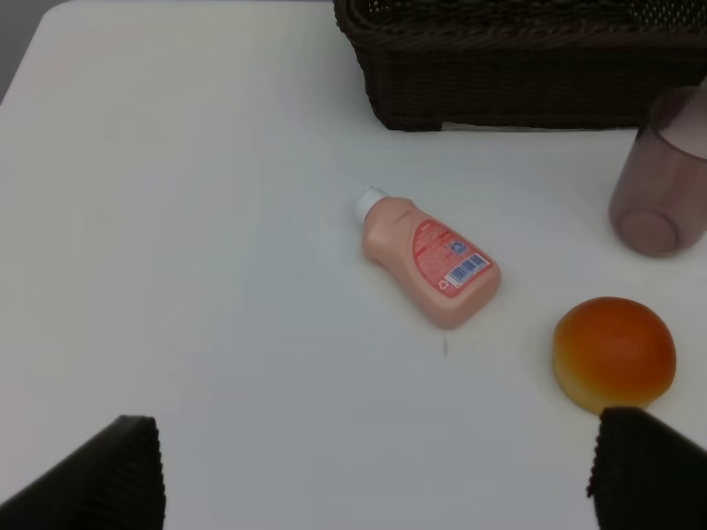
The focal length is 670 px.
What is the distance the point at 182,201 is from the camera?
19.21 inches

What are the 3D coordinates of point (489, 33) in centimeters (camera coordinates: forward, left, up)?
(44.7, -9.1, 15.0)

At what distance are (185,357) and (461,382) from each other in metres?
0.17

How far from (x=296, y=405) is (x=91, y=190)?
0.23m

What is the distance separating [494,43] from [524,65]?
3.6 centimetres

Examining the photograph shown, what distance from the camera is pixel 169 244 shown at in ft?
1.52

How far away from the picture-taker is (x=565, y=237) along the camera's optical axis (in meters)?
0.47

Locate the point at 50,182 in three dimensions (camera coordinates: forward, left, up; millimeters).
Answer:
(499, 222, 58)

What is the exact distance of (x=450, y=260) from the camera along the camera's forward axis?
1.360ft

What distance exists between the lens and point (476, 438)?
0.38 metres

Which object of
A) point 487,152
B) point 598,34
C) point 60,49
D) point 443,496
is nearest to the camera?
point 443,496

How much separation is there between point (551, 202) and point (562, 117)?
7.6 centimetres

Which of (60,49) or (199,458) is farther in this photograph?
(60,49)

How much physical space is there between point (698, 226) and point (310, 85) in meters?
0.31

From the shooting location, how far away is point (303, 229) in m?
0.47

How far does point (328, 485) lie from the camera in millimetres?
365

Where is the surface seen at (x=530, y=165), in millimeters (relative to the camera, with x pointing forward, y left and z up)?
(508, -135, 73)

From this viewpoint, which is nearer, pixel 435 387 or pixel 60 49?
pixel 435 387

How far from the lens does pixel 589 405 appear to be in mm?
378

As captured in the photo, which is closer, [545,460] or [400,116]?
[545,460]

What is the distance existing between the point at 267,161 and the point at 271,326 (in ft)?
0.48

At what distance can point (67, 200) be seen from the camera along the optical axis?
0.49 m

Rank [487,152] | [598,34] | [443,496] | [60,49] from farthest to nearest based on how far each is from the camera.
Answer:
[60,49] → [487,152] → [598,34] → [443,496]
